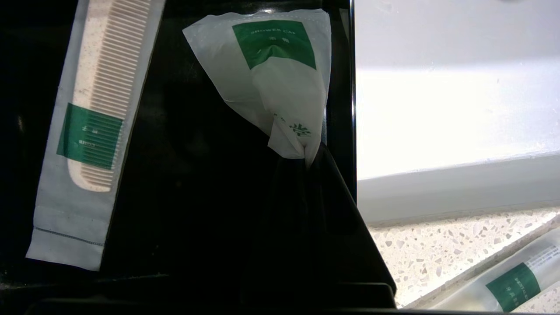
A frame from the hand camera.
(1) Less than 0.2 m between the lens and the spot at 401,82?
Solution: No.
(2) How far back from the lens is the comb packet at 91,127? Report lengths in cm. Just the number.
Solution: 14.8
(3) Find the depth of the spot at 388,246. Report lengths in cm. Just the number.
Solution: 18.2
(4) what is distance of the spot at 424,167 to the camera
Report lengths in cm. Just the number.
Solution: 30.8
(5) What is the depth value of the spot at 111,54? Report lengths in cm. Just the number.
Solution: 14.4
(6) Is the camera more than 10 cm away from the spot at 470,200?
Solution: Yes.
